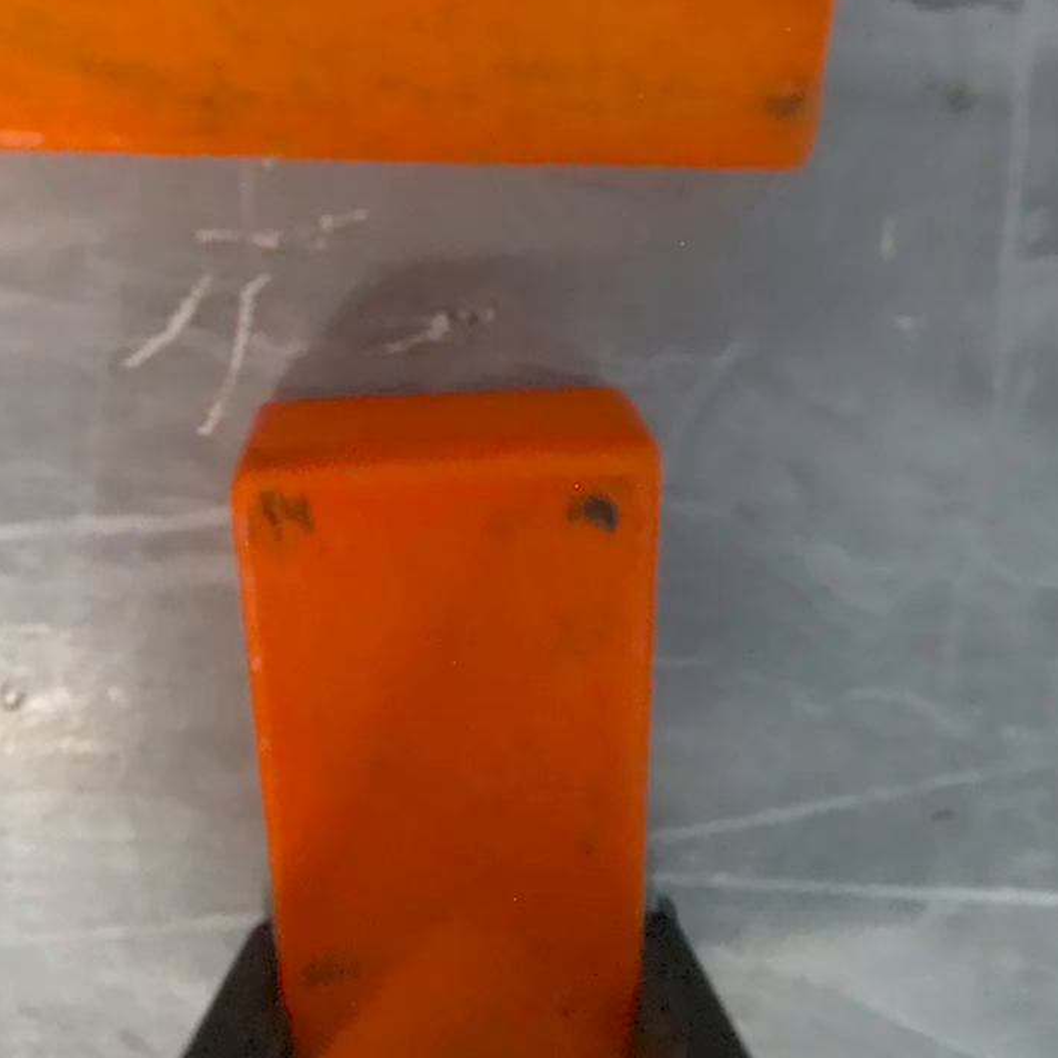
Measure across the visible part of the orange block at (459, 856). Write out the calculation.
Physical size: about 2.8 cm
Endpoints: (271, 856), (643, 856)
Size in pixels = 643 - 271 = 372 px
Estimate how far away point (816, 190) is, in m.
0.080
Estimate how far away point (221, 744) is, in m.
0.090
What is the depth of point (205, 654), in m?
0.087
